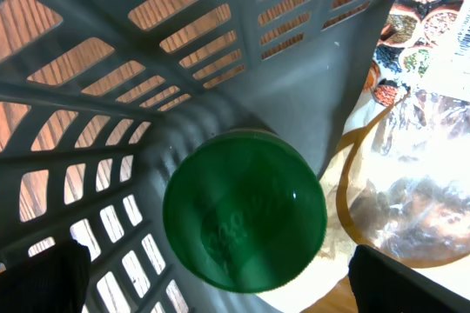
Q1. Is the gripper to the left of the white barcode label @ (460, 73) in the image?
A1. yep

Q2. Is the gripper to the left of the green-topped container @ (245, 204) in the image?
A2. yep

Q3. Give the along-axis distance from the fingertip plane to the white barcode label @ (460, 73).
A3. 6.3 centimetres from the fingertips.

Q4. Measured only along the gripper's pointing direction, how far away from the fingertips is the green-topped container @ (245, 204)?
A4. Around 2.2 centimetres to go.

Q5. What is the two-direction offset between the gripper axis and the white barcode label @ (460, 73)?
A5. It's 11.4 centimetres to the right and 5.0 centimetres up in the gripper's frame.

